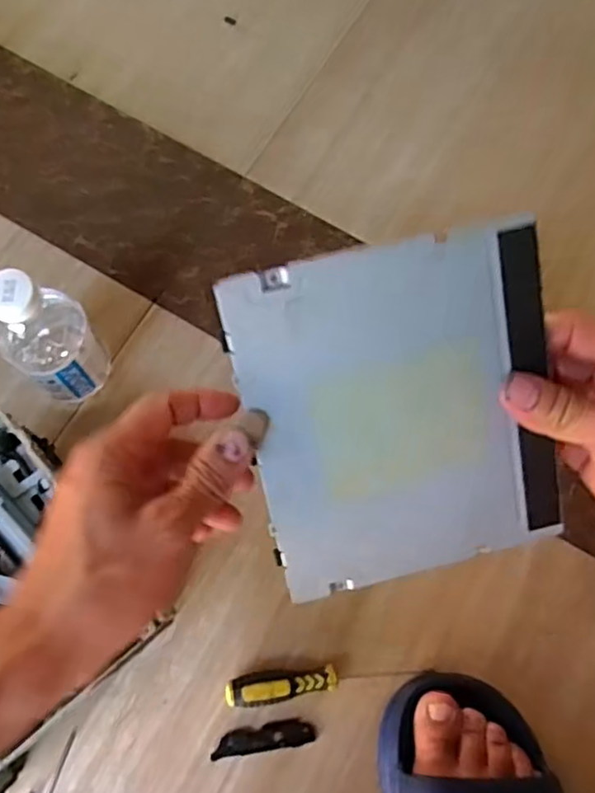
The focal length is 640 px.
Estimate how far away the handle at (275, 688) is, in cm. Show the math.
Endpoints: (224, 694), (338, 675)
Real span ≈ 8.5 cm
Span in the image = √((338 - 224)² + (694 - 675)²) = 116 px
Distance = focal length · real span / span in the image = 640 · 8.5 / 116 = 46.9 cm
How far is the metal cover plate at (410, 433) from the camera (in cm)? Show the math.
Endpoints: (363, 246), (434, 568)
Real span ≈ 16.8 cm
Span in the image = √((434 - 363)² + (568 - 246)²) = 330 px
Distance = focal length · real span / span in the image = 640 · 16.8 / 330 = 32.6 cm
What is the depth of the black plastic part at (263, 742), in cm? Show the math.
Endpoints: (211, 752), (317, 734)
Real span ≈ 7.9 cm
Span in the image = √((317 - 211)² + (752 - 734)²) = 108 px
Distance = focal length · real span / span in the image = 640 · 7.9 / 108 = 46.8 cm
